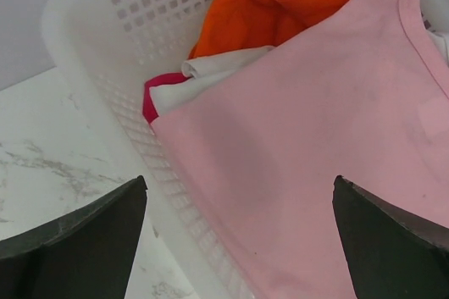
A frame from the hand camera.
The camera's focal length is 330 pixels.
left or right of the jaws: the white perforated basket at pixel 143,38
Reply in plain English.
To reach the white perforated basket at pixel 143,38, the hand has to go left.
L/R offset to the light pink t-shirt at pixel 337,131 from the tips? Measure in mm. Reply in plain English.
Taken left-right from the claw, the light pink t-shirt at pixel 337,131 is located 73 millimeters to the right.
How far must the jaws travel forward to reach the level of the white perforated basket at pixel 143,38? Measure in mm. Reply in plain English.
Ignoring sideways offset, the white perforated basket at pixel 143,38 is ahead of the fingertips along the tool axis by 153 millimeters.
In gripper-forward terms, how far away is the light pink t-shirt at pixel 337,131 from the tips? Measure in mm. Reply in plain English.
The forward distance from the fingertips along the approach axis to the light pink t-shirt at pixel 337,131 is 82 millimeters.
